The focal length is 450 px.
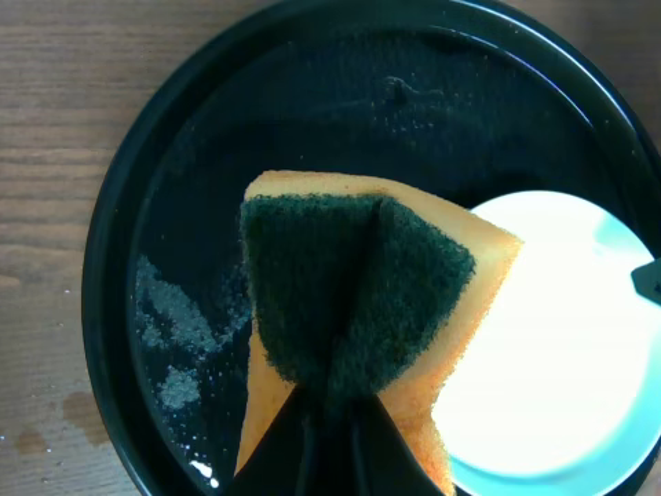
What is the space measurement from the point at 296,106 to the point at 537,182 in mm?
162

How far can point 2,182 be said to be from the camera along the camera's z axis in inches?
9.32

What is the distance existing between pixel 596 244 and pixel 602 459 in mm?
136

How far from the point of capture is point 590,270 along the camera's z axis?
0.943 feet

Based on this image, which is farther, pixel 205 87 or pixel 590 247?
pixel 590 247

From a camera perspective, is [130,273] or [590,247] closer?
[130,273]

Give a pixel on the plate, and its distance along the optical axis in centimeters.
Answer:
(576, 360), 28.5 centimeters

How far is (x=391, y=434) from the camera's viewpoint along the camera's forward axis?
0.070 meters

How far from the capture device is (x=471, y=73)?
284 millimetres

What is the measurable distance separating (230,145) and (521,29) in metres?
0.193

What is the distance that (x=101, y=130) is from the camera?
248 mm

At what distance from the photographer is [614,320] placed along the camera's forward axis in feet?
0.954

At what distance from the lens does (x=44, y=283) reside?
237 mm

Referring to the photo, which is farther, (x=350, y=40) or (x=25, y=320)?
(x=350, y=40)

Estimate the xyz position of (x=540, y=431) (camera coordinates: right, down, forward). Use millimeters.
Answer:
(132, 115, 278)

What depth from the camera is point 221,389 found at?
24.6cm

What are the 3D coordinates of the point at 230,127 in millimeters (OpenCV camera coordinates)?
(-57, -69, 255)

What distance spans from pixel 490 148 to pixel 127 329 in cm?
24.1
